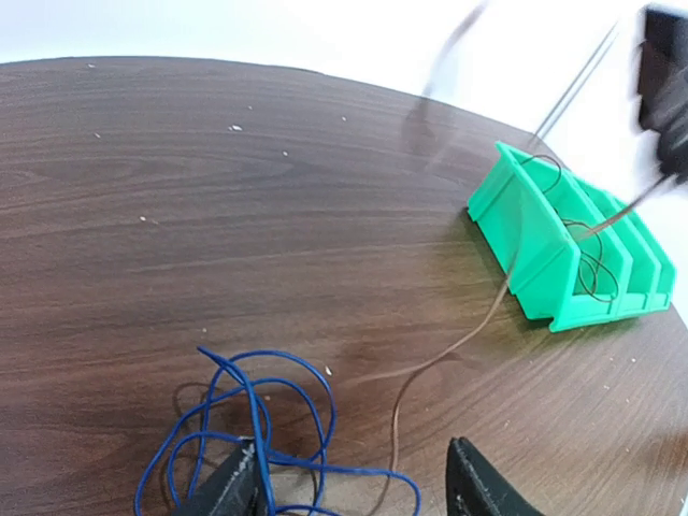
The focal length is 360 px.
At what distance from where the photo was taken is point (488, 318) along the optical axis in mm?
275

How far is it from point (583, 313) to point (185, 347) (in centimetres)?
31.0

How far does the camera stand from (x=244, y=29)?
1.310ft

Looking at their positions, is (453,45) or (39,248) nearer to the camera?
(39,248)

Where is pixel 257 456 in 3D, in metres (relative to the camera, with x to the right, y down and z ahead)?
(-0.025, 0.050, 0.085)

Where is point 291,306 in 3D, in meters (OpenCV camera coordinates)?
(-0.037, 0.023, 0.213)

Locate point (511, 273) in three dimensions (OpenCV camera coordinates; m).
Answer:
(0.145, 0.005, 0.311)

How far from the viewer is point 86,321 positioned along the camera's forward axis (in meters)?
0.15

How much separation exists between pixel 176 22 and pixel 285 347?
0.43 meters

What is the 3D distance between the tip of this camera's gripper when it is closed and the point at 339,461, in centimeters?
8.5

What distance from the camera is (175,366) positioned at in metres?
0.16

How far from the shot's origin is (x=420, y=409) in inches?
7.94

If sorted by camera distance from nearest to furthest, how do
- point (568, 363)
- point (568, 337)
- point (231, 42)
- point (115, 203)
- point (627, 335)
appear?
1. point (115, 203)
2. point (568, 363)
3. point (568, 337)
4. point (627, 335)
5. point (231, 42)

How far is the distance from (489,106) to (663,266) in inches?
18.46

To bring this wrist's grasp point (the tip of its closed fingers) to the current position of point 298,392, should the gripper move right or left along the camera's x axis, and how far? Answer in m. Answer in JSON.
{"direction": "left", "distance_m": 0.030}

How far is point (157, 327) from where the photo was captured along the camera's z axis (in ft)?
0.56

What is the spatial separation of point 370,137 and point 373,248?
0.582 feet

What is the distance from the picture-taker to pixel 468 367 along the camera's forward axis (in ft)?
0.78

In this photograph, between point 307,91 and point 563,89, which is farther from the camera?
point 563,89

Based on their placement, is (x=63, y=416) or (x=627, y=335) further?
(x=627, y=335)

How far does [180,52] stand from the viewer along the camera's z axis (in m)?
0.39

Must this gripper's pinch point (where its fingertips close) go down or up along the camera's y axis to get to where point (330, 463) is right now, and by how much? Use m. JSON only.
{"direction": "down", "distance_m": 0.044}

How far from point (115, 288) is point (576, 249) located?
0.32 m

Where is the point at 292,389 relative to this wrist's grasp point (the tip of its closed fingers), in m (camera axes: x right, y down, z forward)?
(-0.033, 0.011, 0.088)

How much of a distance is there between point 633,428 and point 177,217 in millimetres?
446

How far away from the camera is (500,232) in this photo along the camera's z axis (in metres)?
0.33

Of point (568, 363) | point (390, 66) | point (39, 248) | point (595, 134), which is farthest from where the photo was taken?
point (595, 134)
